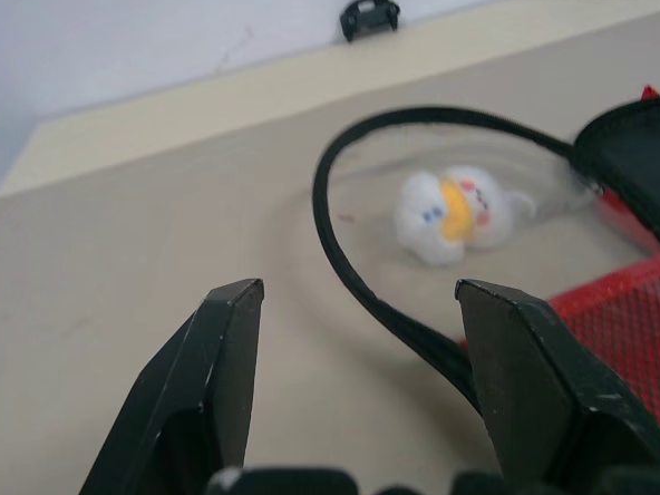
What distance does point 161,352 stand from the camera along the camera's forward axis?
67 millimetres

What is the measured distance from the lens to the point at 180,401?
0.06 metres

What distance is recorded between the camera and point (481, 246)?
0.23 metres

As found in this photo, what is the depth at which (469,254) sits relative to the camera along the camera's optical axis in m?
0.24

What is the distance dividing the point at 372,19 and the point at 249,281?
1.784 ft

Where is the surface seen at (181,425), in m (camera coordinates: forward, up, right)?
(0.059, -0.025, -0.020)

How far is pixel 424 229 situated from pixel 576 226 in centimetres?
9.0

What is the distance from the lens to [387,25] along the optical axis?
560mm

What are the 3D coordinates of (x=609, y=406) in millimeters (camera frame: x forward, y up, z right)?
(60, -22, 38)

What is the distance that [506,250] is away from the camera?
237 mm

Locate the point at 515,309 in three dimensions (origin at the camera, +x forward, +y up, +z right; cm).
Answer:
(7.6, -1.1, 3.2)

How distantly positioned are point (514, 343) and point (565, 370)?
12 mm

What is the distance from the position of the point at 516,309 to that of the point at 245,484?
2.04 inches

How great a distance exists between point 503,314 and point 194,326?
5.5 cm

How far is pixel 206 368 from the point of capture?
64mm

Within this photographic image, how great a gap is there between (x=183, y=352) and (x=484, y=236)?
7.51 inches

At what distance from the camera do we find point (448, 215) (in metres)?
0.21

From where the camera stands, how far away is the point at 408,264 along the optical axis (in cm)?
24.0
